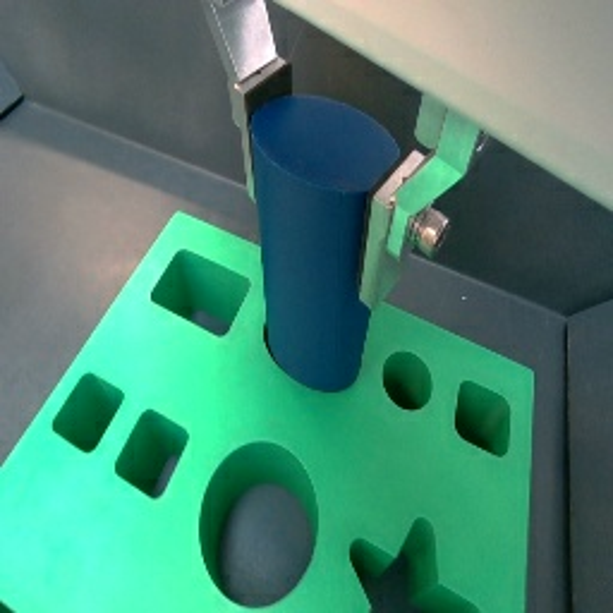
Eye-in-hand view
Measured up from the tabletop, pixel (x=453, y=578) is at 1.9 inches.
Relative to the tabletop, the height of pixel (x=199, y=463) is 1.9 inches.
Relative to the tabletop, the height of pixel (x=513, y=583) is 1.9 inches.
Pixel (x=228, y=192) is 0.0 inches above the tabletop.
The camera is 8.7 inches above the tabletop.
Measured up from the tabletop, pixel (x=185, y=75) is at 2.6 inches.
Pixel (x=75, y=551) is 1.9 inches above the tabletop.
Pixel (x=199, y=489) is 1.9 inches above the tabletop.
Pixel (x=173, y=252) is 1.9 inches above the tabletop.
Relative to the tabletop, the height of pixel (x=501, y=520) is 1.9 inches.
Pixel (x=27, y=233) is 0.0 inches above the tabletop.
